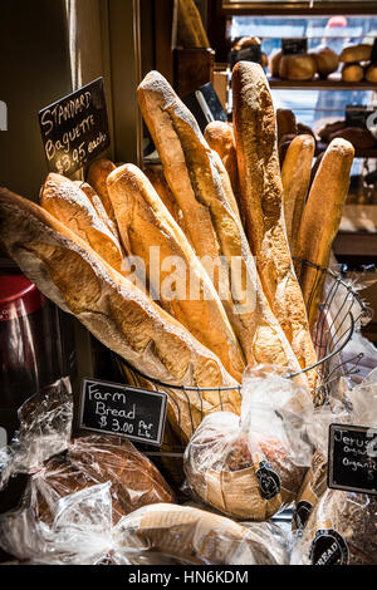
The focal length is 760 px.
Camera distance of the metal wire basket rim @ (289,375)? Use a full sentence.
The distance between the lens and the metal wire basket rim @ (289,375) is 0.959 metres.
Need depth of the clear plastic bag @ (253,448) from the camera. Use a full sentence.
The camera is separated from the clear plastic bag @ (253,448) by 0.913 metres.
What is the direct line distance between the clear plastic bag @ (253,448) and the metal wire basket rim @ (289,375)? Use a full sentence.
The segment joining the clear plastic bag @ (253,448) and the metal wire basket rim @ (289,375) has a length of 0.107 metres.
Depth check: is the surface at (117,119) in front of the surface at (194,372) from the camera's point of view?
no
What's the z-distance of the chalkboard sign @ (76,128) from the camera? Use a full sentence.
Measured from the camera, the chalkboard sign @ (76,128) is 1.018 metres away.
